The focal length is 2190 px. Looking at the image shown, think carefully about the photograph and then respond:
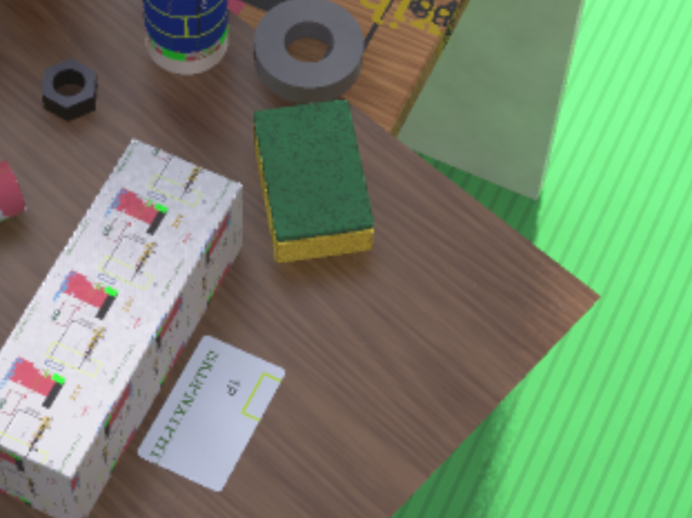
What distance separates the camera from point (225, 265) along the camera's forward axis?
4.294 ft

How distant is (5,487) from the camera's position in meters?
1.235

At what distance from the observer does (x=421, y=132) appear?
2.238m

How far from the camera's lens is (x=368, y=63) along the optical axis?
1.398 meters

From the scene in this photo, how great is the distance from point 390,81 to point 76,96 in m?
0.199

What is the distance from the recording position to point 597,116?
2.302 meters

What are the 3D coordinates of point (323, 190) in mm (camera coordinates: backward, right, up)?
(-1313, -13, 41)

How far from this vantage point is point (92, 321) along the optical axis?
4.001 ft

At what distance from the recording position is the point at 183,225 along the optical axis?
1251 mm

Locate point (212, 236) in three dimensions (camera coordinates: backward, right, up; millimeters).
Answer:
(-1249, -76, 13)

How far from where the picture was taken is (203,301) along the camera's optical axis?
1292mm
